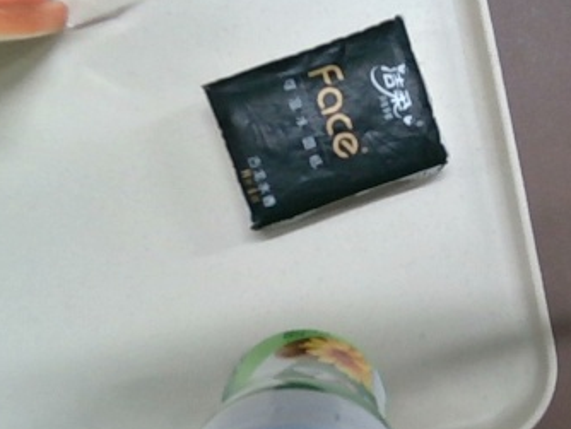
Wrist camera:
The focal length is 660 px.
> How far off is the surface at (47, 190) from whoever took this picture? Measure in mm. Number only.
269
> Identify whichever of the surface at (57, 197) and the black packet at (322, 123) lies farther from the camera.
surface at (57, 197)
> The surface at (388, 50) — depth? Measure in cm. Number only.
22.7
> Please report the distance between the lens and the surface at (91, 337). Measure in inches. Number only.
10.6
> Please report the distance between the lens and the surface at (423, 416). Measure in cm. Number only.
25.6
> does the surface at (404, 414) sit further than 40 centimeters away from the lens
no
